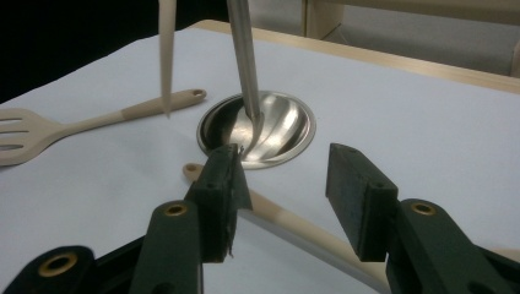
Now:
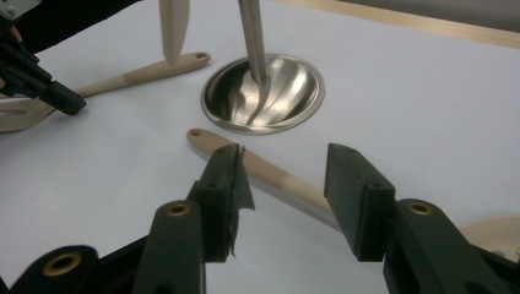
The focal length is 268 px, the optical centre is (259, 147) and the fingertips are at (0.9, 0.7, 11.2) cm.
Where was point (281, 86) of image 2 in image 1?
[274, 122]
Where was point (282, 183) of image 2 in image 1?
[276, 217]
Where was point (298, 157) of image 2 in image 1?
[291, 191]
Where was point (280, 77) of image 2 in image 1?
[272, 114]
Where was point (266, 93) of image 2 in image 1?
[260, 129]
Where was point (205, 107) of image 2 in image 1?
[201, 142]
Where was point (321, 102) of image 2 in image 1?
[313, 137]
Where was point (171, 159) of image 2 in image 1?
[166, 194]
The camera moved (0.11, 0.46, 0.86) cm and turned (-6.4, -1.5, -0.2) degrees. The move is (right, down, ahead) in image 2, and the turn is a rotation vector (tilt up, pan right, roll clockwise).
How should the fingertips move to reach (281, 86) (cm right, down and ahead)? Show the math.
Same point in image 1: (274, 122)
Lens distortion: small
With the camera's turn undone = (274, 122) rotated by (6.4, 1.5, 0.2) degrees = (282, 91)
Parallax in y = 91 − 86 = 5 px, too small to triangulate
Estimated depth ≈ 31.3 cm
Right of the camera = (x − centre x) × depth / focal length = (281 − 259) × 31.3 / 268 = 2.6 cm
Down from the camera = (y − centre y) × depth / focal length = (86 − 147) × 31.3 / 268 = -7.1 cm
From the fingertips = (right, down, depth) − fingertips = (2.6, -7.1, 31.3) − (0.9, 0.7, 11.2) = (1.7, -7.8, 20.1) cm
Between the fingers? no
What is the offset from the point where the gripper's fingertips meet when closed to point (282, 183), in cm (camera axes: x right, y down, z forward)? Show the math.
Same point in image 1: (276, 217)
Lens distortion: small
With the camera's turn undone = (276, 217) rotated by (6.4, 1.5, 0.2) degrees = (282, 186)
Parallax in y = 186 − 183 = 3 px, too small to triangulate
Estimated depth ≈ 22.3 cm
Right of the camera = (x − centre x) × depth / focal length = (282 − 259) × 22.3 / 268 = 1.9 cm
Down from the camera = (y − centre y) × depth / focal length = (183 − 147) × 22.3 / 268 = 3.0 cm
From the fingertips = (right, down, depth) − fingertips = (1.9, 3.0, 22.3) − (0.9, 0.7, 11.2) = (1.0, 2.3, 11.1) cm
Between the fingers? no
